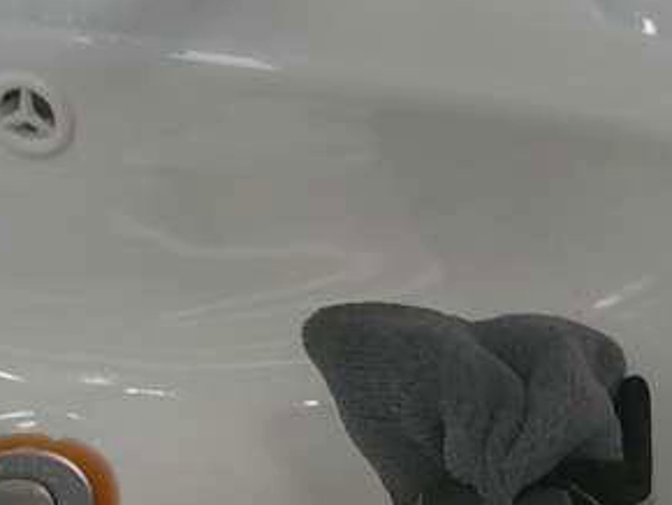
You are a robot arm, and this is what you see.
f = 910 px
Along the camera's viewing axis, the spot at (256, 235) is 306 mm out.
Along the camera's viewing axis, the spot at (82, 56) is 290 mm out.
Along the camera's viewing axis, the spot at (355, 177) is 291 mm out.
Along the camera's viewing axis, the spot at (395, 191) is 289 mm out.
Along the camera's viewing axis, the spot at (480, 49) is 290 mm out.
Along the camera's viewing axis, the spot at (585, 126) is 270 mm out.
